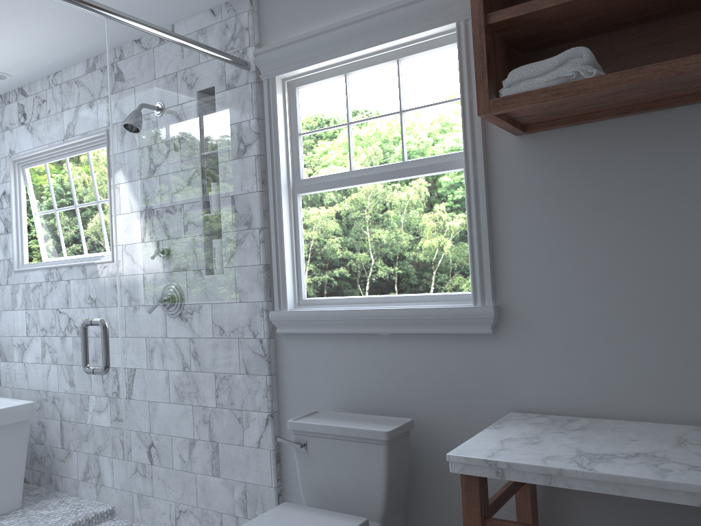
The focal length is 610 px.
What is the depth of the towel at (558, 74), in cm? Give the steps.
Opposite edges: (498, 91), (602, 69)
Real size ≈ 31.5 cm
Size in the image = √((602 - 498)² + (91 - 69)²) = 106 px
Distance from the camera = focal length · real size / size in the image = 610 · 31.5 / 106 = 181.3 cm
